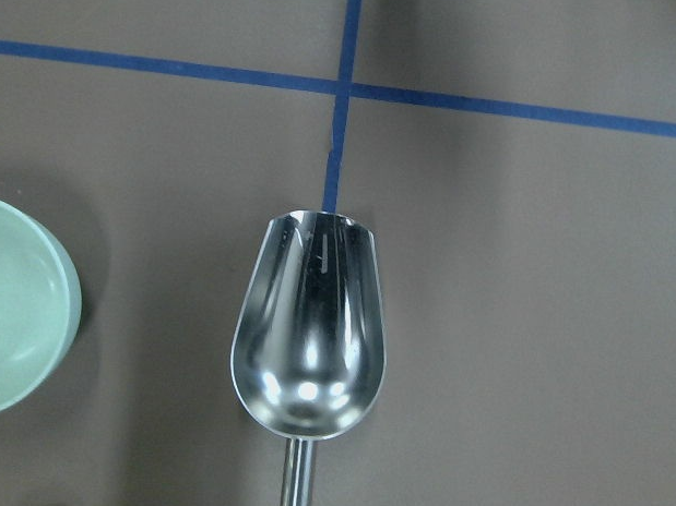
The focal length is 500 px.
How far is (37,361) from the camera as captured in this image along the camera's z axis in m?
0.339

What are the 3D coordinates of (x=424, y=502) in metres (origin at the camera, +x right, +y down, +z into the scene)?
(0.061, 0.177, 0.358)

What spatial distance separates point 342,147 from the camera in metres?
0.362

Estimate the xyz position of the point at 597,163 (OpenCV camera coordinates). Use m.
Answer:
(0.187, -0.065, 0.364)

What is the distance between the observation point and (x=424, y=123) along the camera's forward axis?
1.192 feet

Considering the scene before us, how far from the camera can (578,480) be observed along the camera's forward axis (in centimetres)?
35.9

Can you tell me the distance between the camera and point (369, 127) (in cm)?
36.3

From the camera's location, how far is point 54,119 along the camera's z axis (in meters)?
0.360

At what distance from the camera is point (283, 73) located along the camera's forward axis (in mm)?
363

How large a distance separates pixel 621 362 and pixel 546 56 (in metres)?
0.228

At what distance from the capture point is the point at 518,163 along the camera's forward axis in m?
0.364

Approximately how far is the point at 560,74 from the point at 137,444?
0.402m

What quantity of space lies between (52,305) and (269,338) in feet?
0.523

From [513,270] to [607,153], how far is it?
4.31 inches

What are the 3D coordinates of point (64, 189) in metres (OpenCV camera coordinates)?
(-0.195, -0.046, 0.360)

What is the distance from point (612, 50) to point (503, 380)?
25.1 cm

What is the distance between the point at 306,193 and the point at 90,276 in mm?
165

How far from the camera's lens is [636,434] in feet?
1.183
